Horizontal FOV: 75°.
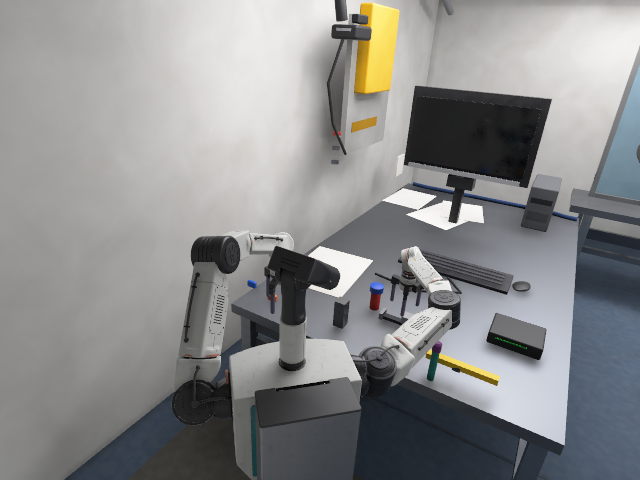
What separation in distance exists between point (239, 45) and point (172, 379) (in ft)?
6.28

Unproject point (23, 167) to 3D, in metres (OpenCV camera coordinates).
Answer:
(-1.043, -0.255, 1.465)

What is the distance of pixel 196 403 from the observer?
38.95 inches

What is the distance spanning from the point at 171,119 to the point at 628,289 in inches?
165.06

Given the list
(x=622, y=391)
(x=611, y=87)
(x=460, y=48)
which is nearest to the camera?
(x=622, y=391)

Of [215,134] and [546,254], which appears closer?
[215,134]

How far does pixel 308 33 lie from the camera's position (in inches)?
106.65

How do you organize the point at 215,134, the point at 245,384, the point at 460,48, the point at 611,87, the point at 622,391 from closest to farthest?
the point at 245,384 → the point at 215,134 → the point at 622,391 → the point at 611,87 → the point at 460,48

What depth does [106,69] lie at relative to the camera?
162.9 centimetres

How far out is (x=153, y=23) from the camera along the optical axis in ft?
5.74

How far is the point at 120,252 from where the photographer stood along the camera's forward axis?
1903mm

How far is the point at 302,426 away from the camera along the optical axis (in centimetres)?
85.1

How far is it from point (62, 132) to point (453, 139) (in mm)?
2289

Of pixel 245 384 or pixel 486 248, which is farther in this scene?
pixel 486 248

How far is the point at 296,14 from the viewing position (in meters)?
2.55

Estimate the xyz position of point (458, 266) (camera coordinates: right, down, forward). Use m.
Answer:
(0.811, 0.155, 2.438)

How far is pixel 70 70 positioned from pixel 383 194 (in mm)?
3608

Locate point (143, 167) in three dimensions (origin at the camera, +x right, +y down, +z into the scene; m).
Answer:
(-0.801, -0.329, 1.891)

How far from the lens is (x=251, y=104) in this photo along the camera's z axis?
241.1 cm

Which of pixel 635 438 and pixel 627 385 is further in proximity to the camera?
pixel 627 385

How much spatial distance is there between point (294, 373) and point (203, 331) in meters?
0.25

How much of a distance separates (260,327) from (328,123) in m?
1.82

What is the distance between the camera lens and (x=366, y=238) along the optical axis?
278.0 centimetres
